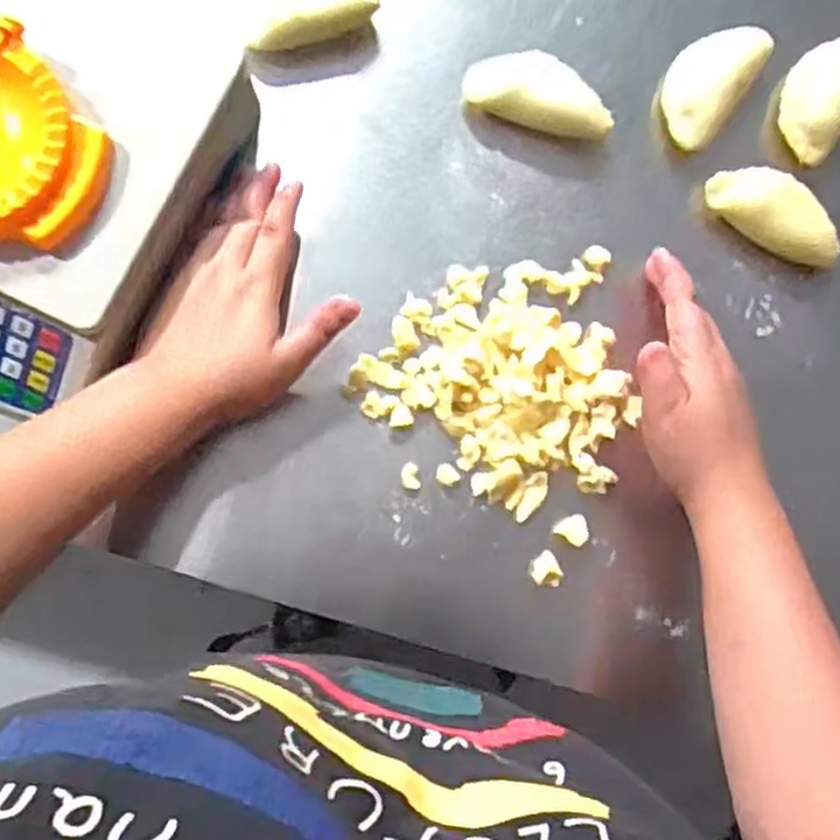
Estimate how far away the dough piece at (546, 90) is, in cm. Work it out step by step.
Edge pixels: (463, 74), (614, 124)
Real span ≈ 9.6 cm
Span in pixels = √((614 - 463)² + (124 - 74)²) = 159 px
Focal length ≈ 810 px
Distance from the camera = focal length · real span / span in pixels = 810 · 9.6 / 159 = 48.9 cm
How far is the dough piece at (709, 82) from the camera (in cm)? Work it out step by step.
Edge pixels: (762, 28), (677, 148)
Real span ≈ 9.3 cm
Span in pixels = √((762 - 677)² + (148 - 28)²) = 147 px
Distance from the camera = focal length · real span / span in pixels = 810 · 9.3 / 147 = 51.2 cm
